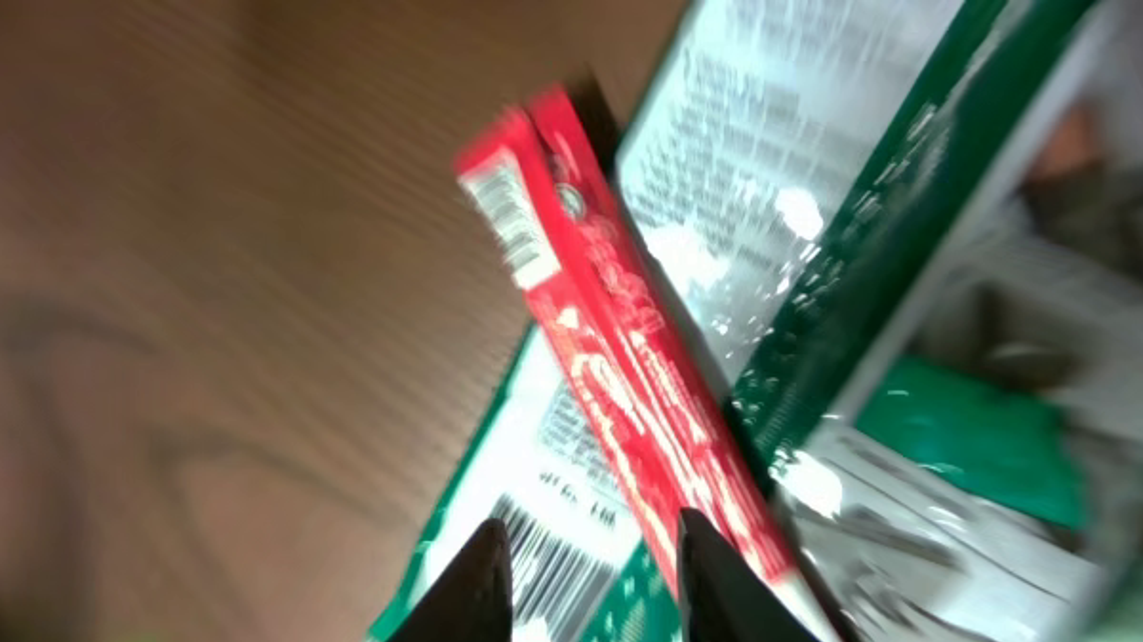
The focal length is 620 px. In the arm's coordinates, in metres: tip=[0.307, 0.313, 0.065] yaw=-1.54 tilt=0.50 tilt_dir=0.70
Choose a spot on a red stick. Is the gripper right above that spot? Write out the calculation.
Red stick: at (621, 361)
Where the gripper would land: (645, 487)
Gap right in the image ≈ -0.005 m
Gap up in the image ≈ 0.028 m
Image right, in the arm's axes = (cos(yaw), sin(yaw)) = (cos(-1.54), sin(-1.54)) = (0.031, -1.000)
Image up, in the arm's axes = (-sin(yaw), cos(yaw)) = (1.000, 0.031)
Move = gap right · image right + gap up · image up = -0.005 · (0.031, -1.000) + 0.028 · (1.000, 0.031) = (0.028, 0.006) m
Goal = tip + move = (0.307, 0.313) + (0.028, 0.006) = (0.335, 0.319) m
Length of the move = √(0.028² + 0.006²) = 0.029 m
Lined up (within 0.02 m)? 0.029 ≥ 0.02, so no
